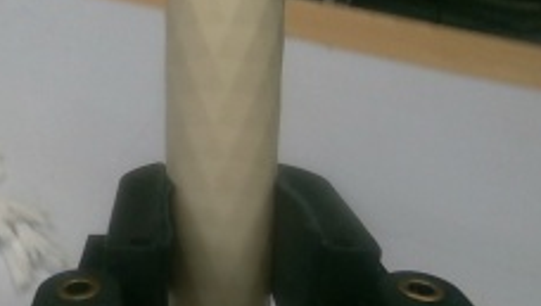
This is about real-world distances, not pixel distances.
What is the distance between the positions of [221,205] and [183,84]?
2.3cm

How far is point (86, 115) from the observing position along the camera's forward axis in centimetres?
29.7

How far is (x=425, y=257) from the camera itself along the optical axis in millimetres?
254

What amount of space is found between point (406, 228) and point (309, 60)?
14.7cm

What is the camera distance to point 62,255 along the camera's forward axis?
22.4 cm

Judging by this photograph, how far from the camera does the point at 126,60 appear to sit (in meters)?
0.343

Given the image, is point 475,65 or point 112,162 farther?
point 475,65

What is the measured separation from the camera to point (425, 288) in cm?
7.9

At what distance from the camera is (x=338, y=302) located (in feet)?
0.264

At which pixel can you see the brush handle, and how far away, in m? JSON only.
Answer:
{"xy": [221, 148], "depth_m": 0.091}

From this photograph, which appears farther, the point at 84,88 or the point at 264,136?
the point at 84,88

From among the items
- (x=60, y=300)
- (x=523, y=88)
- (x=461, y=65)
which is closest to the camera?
(x=60, y=300)

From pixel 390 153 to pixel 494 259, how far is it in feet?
0.254

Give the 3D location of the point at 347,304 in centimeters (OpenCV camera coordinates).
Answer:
(1.2, 2.3, 8.1)

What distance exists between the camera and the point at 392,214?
27.1cm

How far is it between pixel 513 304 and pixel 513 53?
244 millimetres

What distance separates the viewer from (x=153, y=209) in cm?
8.6

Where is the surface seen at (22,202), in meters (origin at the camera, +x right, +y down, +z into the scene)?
(-0.125, 0.025, 0.243)
